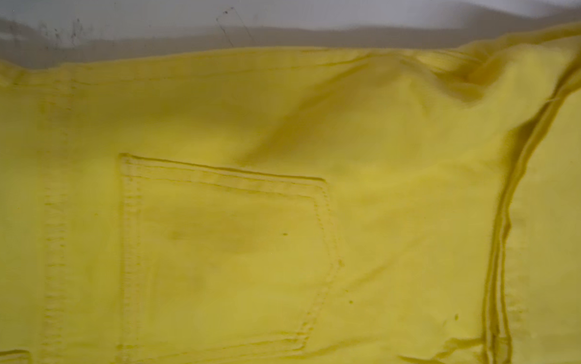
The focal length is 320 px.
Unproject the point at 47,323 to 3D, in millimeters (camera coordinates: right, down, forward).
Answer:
(-139, 75, 176)

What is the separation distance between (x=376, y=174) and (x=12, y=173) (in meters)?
0.194

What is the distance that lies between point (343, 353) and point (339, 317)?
0.027m

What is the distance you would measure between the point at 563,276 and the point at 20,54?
1.230ft

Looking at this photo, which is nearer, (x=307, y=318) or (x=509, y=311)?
(x=307, y=318)

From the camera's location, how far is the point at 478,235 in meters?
0.222

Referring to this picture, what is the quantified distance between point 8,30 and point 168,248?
0.453 ft

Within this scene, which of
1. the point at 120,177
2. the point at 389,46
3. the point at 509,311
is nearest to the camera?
the point at 120,177

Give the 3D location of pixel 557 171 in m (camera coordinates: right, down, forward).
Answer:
(0.176, -0.006, 0.220)

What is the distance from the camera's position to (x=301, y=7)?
0.193 m

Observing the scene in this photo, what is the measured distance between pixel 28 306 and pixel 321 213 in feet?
0.568

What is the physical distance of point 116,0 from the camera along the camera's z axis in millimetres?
179

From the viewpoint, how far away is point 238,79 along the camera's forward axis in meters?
0.181

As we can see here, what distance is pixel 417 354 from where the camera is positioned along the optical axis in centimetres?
23.0

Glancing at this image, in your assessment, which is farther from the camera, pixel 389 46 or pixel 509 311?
pixel 509 311

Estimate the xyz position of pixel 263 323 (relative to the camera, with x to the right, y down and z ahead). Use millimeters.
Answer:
(-18, 84, 200)

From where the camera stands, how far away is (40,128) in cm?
16.5

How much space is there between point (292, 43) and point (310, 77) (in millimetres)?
24

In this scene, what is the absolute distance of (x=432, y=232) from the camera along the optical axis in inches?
8.44

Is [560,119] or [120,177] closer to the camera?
[120,177]

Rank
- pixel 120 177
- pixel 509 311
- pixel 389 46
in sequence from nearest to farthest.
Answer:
pixel 120 177
pixel 389 46
pixel 509 311

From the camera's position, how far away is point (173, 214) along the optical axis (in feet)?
0.582

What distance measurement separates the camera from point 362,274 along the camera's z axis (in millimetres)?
208
